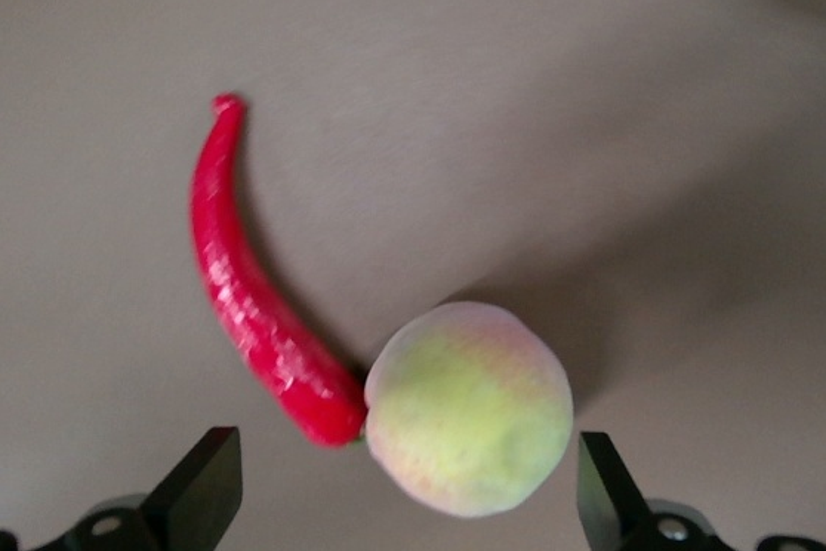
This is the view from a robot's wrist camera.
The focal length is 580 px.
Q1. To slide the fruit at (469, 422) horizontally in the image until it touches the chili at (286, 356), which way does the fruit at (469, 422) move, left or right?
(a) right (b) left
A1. b

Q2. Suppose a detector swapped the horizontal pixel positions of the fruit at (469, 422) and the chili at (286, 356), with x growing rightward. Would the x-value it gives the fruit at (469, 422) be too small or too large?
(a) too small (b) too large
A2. a

